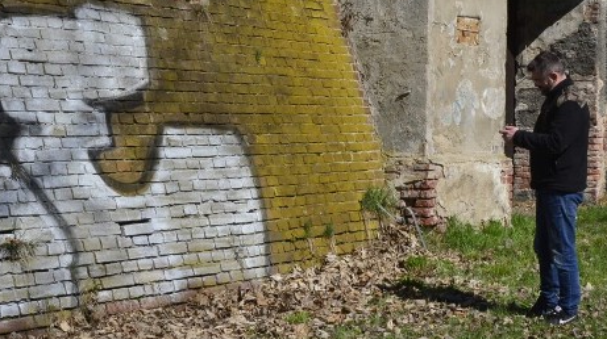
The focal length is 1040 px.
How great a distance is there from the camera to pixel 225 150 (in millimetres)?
8211

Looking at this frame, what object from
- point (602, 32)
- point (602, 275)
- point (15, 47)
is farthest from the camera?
point (602, 32)

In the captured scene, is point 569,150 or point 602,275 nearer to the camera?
point 569,150

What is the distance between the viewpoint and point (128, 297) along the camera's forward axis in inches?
282

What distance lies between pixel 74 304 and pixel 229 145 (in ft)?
6.69

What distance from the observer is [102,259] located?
704 cm

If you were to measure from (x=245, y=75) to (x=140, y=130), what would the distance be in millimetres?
1382

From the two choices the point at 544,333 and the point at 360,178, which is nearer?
the point at 544,333

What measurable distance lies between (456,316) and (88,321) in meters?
2.62

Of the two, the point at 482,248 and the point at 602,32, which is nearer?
the point at 482,248

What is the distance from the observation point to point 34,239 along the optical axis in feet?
21.8

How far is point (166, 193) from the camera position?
763 cm

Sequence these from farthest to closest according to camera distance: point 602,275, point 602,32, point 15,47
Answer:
1. point 602,32
2. point 602,275
3. point 15,47

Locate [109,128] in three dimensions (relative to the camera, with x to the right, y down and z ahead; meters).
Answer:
(-1.37, -0.29, 7.33)

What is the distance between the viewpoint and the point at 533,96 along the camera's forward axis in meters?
15.4

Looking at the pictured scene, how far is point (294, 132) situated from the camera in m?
8.95

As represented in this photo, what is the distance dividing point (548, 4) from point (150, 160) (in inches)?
380

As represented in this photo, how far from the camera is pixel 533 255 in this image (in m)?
9.70

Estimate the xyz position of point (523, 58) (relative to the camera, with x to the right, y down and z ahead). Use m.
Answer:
(3.27, -1.66, 15.56)

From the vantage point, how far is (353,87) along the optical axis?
999 centimetres

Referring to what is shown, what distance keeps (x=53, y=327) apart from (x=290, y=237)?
2.57 metres

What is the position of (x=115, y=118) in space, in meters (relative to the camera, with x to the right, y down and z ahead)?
(-1.34, -0.36, 7.38)

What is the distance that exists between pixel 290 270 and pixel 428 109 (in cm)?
250
